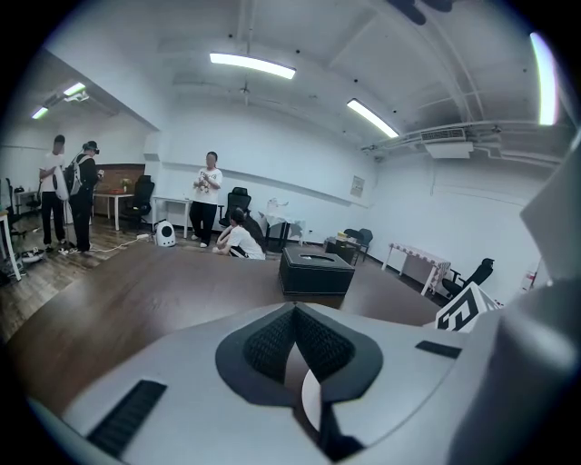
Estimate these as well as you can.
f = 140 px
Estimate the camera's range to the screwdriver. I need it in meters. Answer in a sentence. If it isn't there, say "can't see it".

can't see it

What margin of depth does the point at column 199, row 178 have over the black box at column 315, row 272? I need it in meters. Answer in a sentence. If it isn't there, say "can't see it".

With the black box at column 315, row 272 set to zero depth, the point at column 199, row 178 sits at 1.71 m.

distance camera the point at column 338, row 287
I need it in meters. Answer in a sentence.

The camera depth at the point at column 338, row 287 is 0.44 m.

Say how far the point at column 365, row 261 is from the point at column 395, row 287. I need it in meters. Answer in a sentence.

Measured point to point, the point at column 365, row 261 and the point at column 395, row 287 are 3.50 m apart.

